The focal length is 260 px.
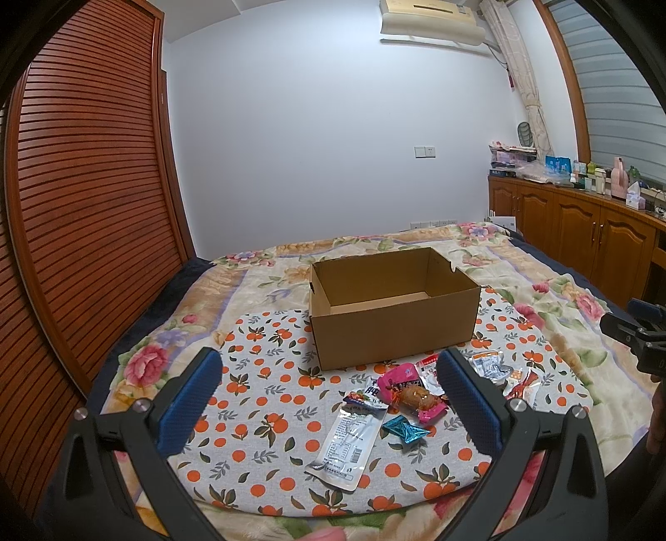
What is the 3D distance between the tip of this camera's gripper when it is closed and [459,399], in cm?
7.1

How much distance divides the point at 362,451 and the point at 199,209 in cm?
208.6

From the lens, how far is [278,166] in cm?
176.7

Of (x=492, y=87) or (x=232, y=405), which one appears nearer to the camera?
(x=232, y=405)

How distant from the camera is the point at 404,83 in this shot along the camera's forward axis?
150.6 cm

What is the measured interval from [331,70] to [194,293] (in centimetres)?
181.0

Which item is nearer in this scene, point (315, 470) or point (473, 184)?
point (315, 470)

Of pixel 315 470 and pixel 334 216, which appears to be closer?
pixel 315 470

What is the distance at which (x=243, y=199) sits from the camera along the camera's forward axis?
1.854 metres

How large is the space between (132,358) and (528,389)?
0.780 meters

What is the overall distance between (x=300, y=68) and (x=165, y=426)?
213.8 centimetres

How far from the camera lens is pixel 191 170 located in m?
1.720

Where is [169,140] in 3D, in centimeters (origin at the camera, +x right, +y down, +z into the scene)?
(-127.1, -106.8, 150.8)

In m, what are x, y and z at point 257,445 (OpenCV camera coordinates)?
(-0.110, 0.250, 0.309)

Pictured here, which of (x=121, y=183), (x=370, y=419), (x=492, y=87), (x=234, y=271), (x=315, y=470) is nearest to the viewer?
(x=315, y=470)

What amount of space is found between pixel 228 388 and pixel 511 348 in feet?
1.829

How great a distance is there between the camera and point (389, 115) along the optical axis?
162.5 cm

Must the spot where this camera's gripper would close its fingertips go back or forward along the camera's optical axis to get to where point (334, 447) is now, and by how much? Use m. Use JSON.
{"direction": "forward", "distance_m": 0.160}

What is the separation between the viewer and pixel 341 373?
1.447 feet

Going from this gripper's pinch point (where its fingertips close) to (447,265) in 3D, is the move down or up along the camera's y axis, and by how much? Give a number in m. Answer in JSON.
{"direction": "up", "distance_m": 0.060}

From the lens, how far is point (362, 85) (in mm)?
1526

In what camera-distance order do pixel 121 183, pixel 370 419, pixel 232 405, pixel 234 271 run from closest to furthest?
1. pixel 370 419
2. pixel 232 405
3. pixel 121 183
4. pixel 234 271

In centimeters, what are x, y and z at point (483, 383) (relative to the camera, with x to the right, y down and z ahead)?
(5.8, 4.0, 7.8)

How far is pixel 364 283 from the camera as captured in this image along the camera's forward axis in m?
0.641

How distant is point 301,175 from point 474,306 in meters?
1.677

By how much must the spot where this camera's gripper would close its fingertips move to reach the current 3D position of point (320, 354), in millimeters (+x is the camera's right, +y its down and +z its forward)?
(-17, 101, 302)

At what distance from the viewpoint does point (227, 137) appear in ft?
5.385
